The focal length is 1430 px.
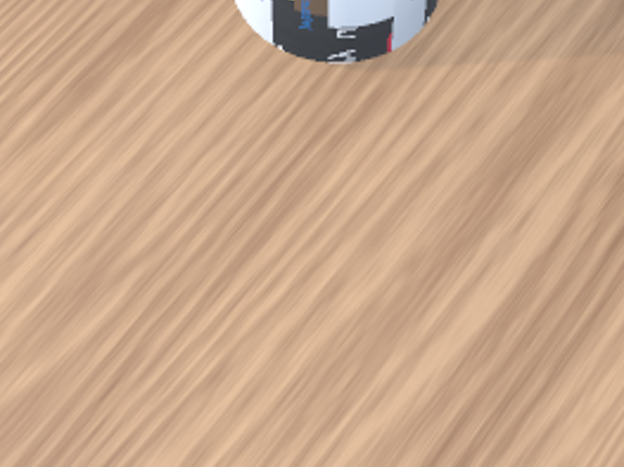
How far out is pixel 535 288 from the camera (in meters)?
0.43

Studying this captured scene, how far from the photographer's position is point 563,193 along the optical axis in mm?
441

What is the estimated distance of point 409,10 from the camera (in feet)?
1.45

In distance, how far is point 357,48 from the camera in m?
0.45
